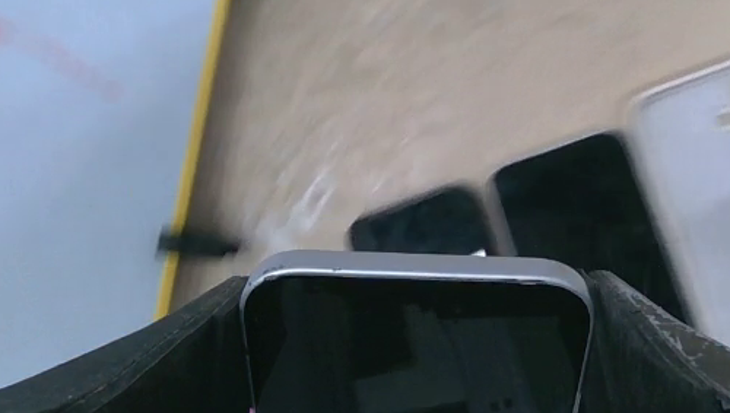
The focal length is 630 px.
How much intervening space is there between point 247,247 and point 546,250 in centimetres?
16.1

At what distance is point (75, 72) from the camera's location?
30.5 centimetres

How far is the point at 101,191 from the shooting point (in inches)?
12.50

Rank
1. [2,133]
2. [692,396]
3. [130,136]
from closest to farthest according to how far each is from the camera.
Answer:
[692,396]
[2,133]
[130,136]

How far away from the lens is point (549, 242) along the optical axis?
0.29m

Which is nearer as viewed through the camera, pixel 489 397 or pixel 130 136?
pixel 489 397

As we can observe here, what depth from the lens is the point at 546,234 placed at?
0.29 m

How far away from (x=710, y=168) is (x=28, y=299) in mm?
317

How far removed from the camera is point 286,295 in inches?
4.72

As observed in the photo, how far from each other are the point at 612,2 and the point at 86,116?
0.25 metres

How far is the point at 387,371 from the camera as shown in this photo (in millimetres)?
122

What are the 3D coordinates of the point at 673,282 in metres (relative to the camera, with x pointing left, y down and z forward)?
(-0.139, 0.035, 0.268)

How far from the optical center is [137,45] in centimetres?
31.6

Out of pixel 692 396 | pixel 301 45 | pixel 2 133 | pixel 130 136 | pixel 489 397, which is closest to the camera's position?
pixel 692 396

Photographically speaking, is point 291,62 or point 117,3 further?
point 291,62

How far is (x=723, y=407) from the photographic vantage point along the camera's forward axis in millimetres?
66

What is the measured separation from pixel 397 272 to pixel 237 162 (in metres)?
0.26

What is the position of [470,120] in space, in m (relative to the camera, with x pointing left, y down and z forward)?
(-0.054, -0.043, 0.310)

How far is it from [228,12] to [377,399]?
0.949 ft

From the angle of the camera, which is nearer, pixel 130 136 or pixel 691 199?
pixel 691 199

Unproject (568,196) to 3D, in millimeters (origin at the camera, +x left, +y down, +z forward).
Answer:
(-96, -5, 285)

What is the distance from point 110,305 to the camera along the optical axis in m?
0.33

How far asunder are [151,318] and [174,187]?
67 millimetres
